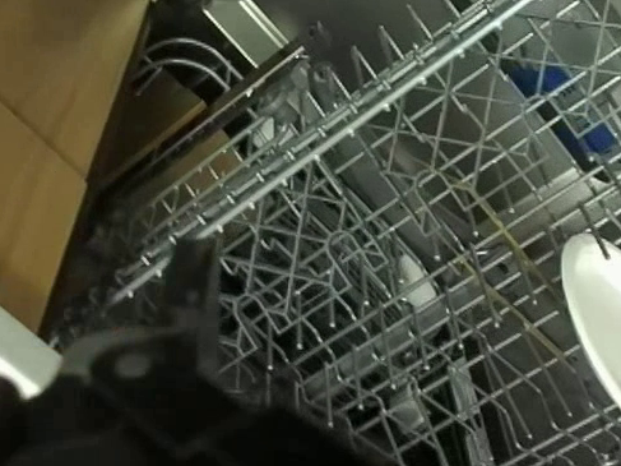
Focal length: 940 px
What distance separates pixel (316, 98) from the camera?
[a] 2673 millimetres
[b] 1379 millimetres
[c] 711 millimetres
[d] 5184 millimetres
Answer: [c] 711 millimetres
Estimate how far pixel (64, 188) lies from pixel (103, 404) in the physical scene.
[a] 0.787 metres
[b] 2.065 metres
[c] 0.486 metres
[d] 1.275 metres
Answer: [c] 0.486 metres
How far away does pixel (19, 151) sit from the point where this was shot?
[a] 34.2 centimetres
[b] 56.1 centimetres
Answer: [b] 56.1 centimetres
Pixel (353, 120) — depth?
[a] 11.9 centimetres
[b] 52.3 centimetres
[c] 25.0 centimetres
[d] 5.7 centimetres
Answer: [b] 52.3 centimetres
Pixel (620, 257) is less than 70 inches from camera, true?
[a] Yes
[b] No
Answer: [a] Yes
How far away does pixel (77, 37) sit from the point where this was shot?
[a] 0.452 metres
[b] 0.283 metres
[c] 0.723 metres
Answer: [c] 0.723 metres
